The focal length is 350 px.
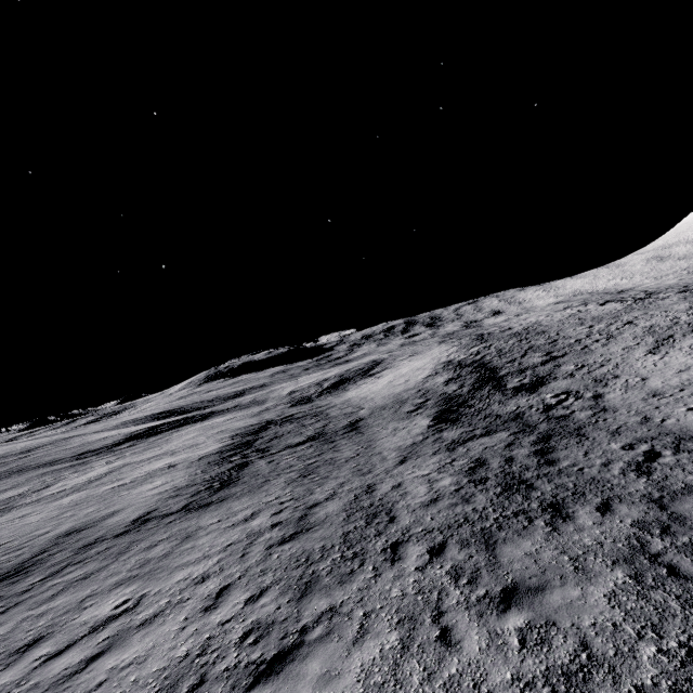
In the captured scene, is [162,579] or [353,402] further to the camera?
[353,402]

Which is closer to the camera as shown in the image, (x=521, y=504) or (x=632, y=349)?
(x=521, y=504)

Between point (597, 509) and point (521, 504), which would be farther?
point (521, 504)

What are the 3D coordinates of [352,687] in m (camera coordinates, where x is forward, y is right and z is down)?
(5.05, 0.09, 4.96)

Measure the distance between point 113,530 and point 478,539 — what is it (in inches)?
525

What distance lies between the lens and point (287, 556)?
29.1 feet

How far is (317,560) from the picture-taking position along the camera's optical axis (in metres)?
8.41

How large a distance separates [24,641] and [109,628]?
2.15 meters

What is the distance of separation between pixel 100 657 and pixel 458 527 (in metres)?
7.95

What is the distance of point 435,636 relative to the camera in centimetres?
560

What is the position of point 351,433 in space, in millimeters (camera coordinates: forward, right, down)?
(20469, 288, 5149)

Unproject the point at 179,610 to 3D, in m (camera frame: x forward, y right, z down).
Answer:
(7.66, -3.70, 5.83)

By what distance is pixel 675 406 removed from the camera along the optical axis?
1383cm

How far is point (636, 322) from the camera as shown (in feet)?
100

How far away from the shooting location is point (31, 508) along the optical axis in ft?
62.8

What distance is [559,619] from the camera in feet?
17.8

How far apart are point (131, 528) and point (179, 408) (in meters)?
68.4

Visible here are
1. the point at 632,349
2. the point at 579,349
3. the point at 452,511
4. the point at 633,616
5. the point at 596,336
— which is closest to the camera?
the point at 633,616

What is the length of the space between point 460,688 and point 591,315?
45.1 m

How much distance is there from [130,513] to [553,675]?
51.7 feet

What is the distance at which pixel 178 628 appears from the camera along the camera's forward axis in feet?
23.2

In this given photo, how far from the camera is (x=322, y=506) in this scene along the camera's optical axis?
11.5m

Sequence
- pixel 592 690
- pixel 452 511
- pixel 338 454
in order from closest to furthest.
pixel 592 690, pixel 452 511, pixel 338 454
